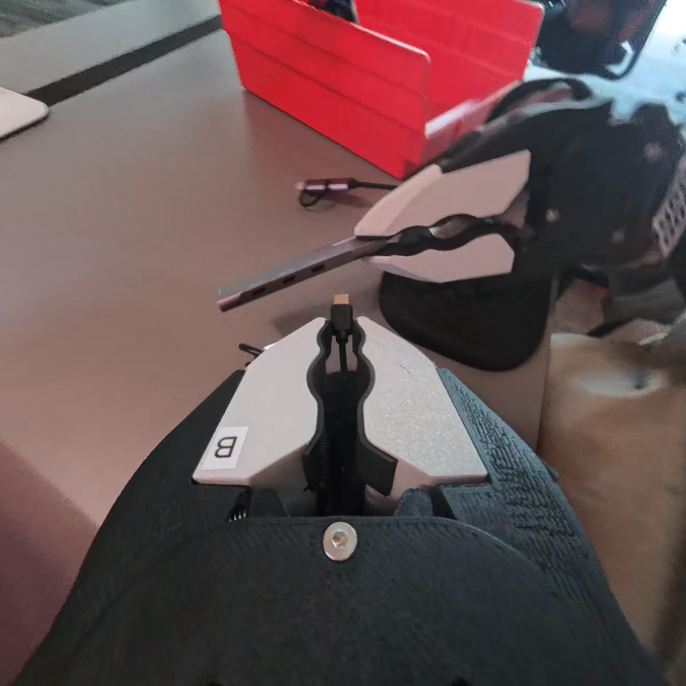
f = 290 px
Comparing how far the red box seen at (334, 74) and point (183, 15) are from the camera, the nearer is the red box seen at (334, 74).
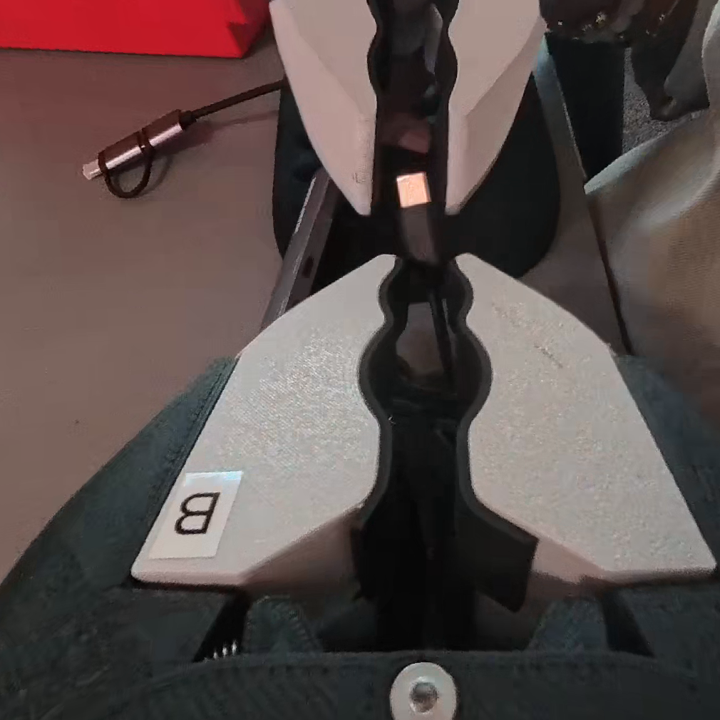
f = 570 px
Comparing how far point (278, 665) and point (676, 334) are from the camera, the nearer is point (278, 665).
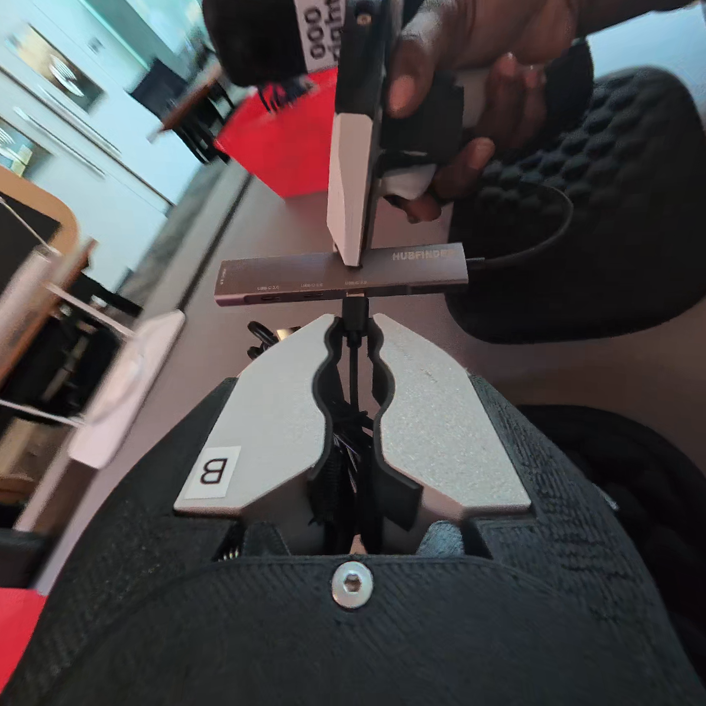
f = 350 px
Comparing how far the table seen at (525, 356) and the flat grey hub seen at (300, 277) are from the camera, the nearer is the flat grey hub.
